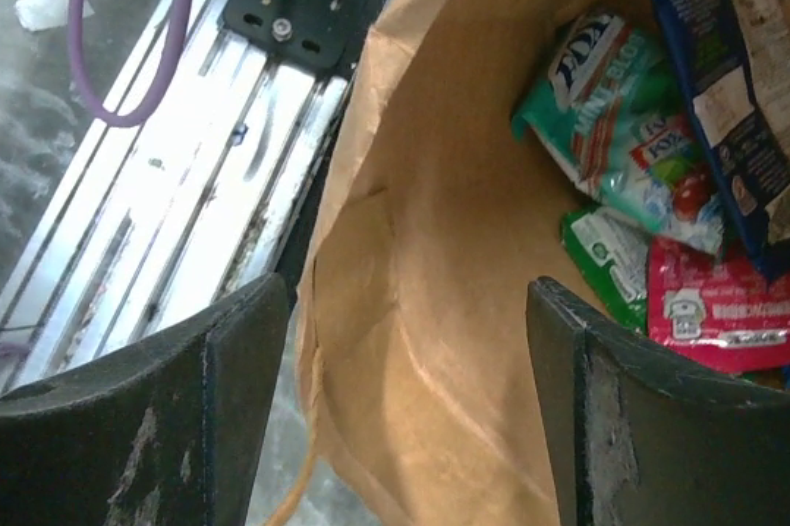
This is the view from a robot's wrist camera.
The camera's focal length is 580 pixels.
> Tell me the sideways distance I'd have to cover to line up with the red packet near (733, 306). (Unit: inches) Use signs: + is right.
+6.1
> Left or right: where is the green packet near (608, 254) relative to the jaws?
right
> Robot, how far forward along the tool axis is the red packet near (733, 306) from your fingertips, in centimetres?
6.4
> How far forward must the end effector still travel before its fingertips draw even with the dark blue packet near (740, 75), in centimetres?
15.1
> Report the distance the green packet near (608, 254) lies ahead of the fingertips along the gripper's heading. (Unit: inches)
4.0
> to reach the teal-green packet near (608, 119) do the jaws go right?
Yes
